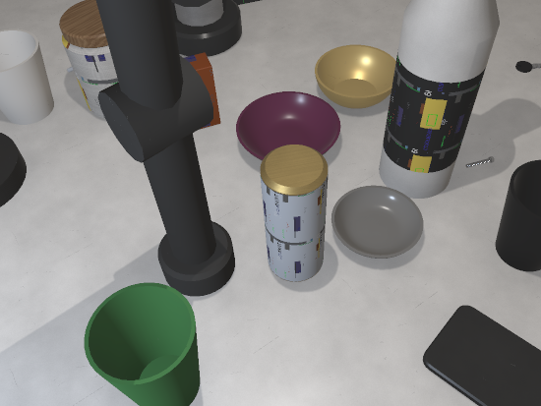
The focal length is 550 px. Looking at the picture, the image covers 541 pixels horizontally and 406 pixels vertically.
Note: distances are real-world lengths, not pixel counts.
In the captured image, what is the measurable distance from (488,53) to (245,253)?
0.28 m

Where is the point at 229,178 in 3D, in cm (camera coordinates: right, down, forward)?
(-4.4, -2.7, 59.7)

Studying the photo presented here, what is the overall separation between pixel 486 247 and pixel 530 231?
0.07m

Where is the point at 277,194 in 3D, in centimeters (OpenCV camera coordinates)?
(0.6, -0.7, 41.3)

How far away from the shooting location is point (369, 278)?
1.671 ft

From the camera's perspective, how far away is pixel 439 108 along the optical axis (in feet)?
1.55

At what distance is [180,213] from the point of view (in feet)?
1.41

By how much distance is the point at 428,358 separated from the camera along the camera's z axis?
1.475ft

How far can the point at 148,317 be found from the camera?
0.43m

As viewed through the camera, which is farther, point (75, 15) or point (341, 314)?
point (75, 15)

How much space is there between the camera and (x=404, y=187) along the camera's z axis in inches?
22.02

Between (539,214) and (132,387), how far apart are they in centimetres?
39.5

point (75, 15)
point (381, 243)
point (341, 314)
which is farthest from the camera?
point (75, 15)

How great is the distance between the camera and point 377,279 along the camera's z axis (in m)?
0.51

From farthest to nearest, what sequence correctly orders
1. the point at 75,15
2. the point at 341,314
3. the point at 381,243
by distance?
the point at 75,15 → the point at 381,243 → the point at 341,314

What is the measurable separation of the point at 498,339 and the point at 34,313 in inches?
16.17

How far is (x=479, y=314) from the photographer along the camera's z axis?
47.3cm

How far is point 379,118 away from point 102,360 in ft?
1.36

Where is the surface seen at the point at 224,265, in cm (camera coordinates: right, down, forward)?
(-4.1, 5.6, 48.9)

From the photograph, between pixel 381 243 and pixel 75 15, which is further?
pixel 75 15

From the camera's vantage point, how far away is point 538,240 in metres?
0.46
